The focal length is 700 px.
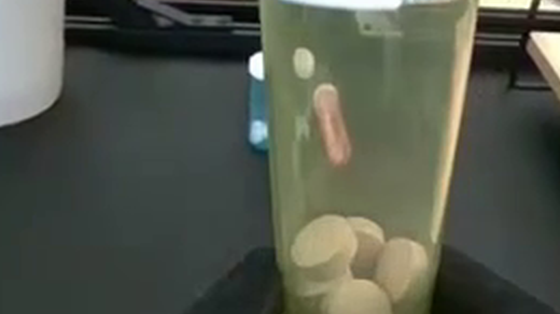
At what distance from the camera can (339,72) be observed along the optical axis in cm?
7.6

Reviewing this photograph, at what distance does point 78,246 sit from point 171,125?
126 millimetres

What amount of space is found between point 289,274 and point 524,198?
377 mm

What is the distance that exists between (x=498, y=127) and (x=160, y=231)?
0.260 meters

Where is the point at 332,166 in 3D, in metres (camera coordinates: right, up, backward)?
(0.006, -0.001, -0.084)

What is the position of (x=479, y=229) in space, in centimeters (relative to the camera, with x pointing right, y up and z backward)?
(11.9, -4.3, -41.7)

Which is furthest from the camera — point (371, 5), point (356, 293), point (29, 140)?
point (29, 140)

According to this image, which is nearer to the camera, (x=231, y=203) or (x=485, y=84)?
(x=231, y=203)

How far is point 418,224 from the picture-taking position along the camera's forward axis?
0.294 feet

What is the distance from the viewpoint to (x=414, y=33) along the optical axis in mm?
72

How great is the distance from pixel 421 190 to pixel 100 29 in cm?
50.1

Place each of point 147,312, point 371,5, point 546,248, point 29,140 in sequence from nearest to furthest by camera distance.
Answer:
point 371,5 < point 147,312 < point 546,248 < point 29,140

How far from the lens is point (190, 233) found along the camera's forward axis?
397 mm

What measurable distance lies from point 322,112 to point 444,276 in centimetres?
3.0

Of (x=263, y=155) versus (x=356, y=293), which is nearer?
(x=356, y=293)

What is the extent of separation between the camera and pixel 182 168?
17.45 inches

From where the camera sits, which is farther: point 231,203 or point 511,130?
point 511,130

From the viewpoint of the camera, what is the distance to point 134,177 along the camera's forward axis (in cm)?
43.4

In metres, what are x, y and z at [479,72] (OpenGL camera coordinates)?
(0.164, 0.070, -0.572)

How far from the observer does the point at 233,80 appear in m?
0.532

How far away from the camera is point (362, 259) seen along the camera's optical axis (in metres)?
0.091

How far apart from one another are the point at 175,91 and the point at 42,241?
6.74 inches

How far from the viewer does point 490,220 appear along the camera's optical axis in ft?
1.394
